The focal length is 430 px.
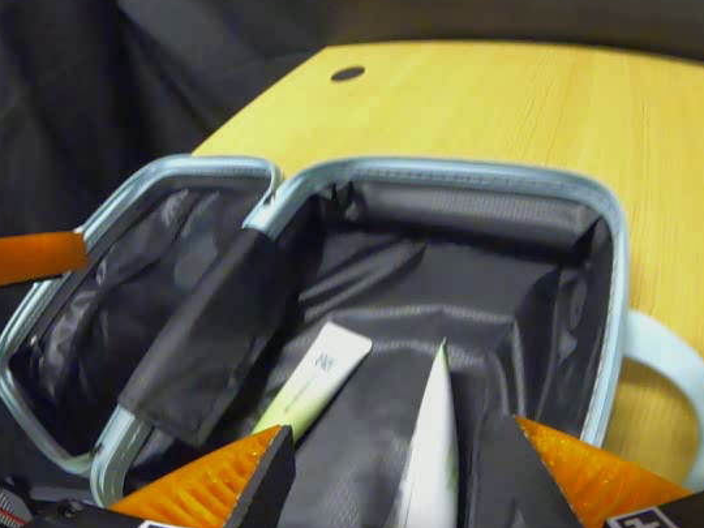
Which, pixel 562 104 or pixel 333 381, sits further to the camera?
pixel 562 104

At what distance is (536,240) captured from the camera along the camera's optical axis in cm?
26.1

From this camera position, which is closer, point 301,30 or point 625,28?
point 625,28

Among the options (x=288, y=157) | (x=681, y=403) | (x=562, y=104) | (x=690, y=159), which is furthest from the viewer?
(x=288, y=157)

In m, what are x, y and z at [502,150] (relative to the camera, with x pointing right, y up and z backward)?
(0.145, 0.125, -0.373)

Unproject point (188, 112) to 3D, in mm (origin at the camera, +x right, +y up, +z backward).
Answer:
(-364, 368, -810)

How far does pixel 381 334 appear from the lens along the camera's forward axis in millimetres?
284

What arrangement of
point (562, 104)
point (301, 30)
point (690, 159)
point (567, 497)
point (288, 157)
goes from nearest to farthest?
point (567, 497) → point (690, 159) → point (562, 104) → point (288, 157) → point (301, 30)

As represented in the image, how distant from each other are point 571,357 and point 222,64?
831 millimetres

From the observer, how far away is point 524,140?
0.374 m

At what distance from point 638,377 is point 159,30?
0.964 metres

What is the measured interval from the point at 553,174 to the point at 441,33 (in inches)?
18.19

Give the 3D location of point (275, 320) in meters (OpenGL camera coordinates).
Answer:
(-0.055, -0.046, -0.296)

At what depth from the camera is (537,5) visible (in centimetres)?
43.6

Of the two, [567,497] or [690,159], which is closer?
[567,497]

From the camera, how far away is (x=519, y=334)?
0.791 ft

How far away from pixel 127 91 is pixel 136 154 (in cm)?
15.5

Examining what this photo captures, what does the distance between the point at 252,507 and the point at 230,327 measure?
7.35 inches

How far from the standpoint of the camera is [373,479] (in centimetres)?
22.0

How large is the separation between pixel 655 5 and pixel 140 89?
92.1cm

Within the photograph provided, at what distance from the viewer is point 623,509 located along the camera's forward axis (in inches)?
2.73

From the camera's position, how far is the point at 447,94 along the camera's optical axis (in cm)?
46.1

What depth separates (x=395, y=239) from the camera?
331 millimetres
